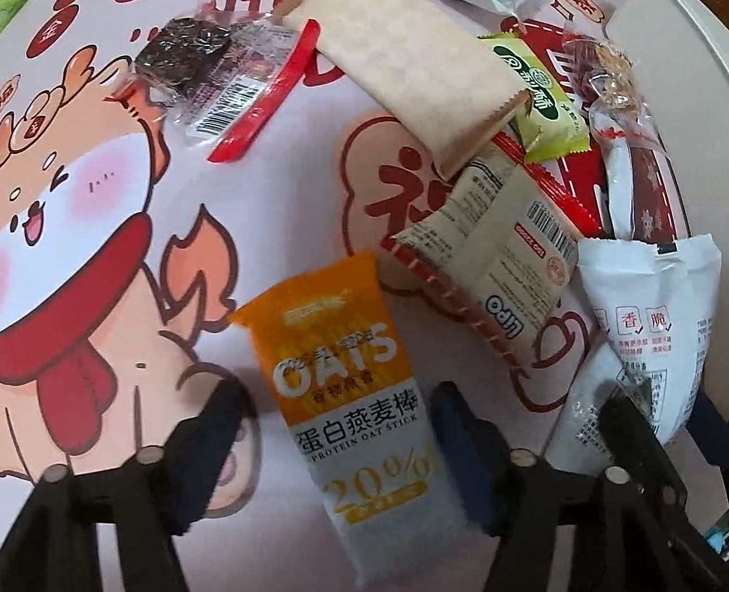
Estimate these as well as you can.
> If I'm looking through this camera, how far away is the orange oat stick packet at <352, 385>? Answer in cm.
10.4 cm.
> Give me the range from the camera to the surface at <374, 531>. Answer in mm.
107 mm.
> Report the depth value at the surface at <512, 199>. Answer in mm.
124 mm.
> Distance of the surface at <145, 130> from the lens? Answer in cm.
12.8 cm.
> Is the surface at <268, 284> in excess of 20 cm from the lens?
No.
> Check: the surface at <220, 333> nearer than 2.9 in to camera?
No.
